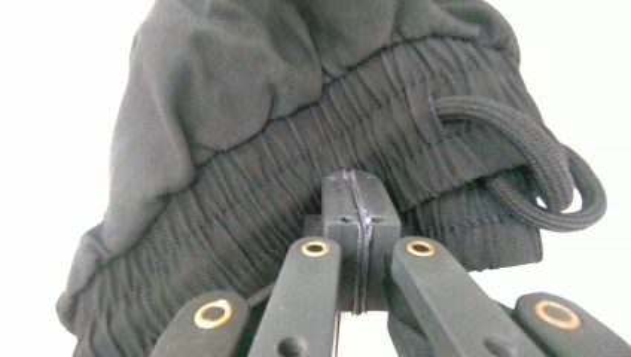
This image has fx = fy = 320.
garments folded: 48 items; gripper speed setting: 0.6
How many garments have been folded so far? So far, 48 items have been folded.
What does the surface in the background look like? It is a plain, bright white surface.
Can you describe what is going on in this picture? A dark garment with a gathered elastic band and a looped drawstring lies against a plain white background. A black two-fingered gripper reaches in from the bottom of the view, with its fingertips closed together at the band.
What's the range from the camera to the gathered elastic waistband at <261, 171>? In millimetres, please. 106 mm
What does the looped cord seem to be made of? Braided textile cord
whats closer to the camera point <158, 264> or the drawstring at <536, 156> the drawstring at <536, 156>
